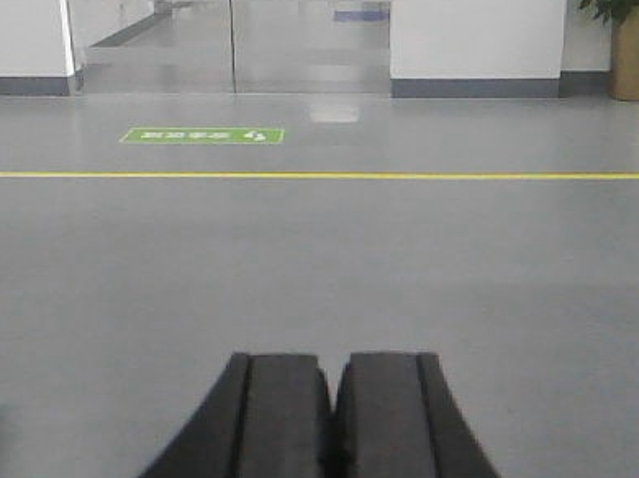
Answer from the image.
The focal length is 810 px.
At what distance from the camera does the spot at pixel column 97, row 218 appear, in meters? Around 2.750 meters
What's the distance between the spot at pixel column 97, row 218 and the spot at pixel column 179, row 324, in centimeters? Around 83.8 centimeters
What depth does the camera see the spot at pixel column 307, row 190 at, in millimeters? Around 3002 millimeters
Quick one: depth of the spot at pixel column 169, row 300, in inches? Around 86.1 inches
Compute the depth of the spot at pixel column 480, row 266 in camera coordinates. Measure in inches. Around 94.0 inches
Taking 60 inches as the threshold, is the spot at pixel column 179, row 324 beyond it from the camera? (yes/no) Yes
